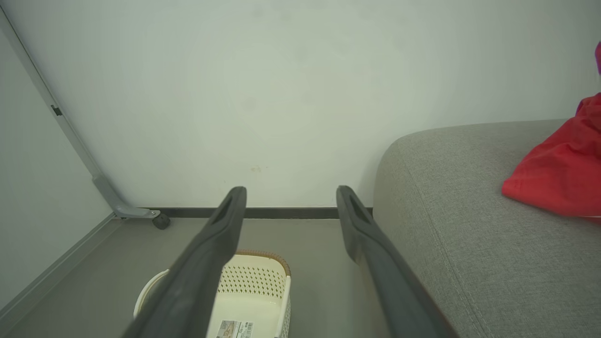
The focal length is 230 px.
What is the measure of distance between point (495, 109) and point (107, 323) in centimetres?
112.5

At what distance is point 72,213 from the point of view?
30.81 inches

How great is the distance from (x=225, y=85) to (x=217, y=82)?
0.075 feet

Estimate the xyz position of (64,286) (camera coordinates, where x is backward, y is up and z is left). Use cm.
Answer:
(-72.7, -33.2, 78.5)

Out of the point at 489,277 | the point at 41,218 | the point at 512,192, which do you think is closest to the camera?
the point at 489,277

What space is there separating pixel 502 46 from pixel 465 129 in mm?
188

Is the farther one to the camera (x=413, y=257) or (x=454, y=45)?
(x=454, y=45)

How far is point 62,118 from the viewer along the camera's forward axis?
2.469 feet

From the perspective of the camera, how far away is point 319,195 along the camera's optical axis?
76.2 centimetres

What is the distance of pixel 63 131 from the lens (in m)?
0.757

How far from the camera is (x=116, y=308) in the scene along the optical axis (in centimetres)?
64.0

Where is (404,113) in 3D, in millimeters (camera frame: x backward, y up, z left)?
(-567, 182, -258)

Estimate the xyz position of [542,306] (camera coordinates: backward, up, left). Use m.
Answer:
(-0.180, -0.100, -0.203)

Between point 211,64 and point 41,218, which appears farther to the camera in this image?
point 41,218

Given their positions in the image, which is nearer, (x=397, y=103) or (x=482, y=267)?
(x=482, y=267)

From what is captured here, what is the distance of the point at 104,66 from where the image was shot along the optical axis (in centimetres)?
63.8

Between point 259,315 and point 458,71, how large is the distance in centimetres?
72.6

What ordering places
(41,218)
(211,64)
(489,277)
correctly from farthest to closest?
(41,218) > (211,64) > (489,277)

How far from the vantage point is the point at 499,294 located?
203 mm

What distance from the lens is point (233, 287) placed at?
0.606 meters

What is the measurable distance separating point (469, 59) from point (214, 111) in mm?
637

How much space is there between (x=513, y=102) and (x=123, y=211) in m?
1.284

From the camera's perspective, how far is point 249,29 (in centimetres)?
52.5
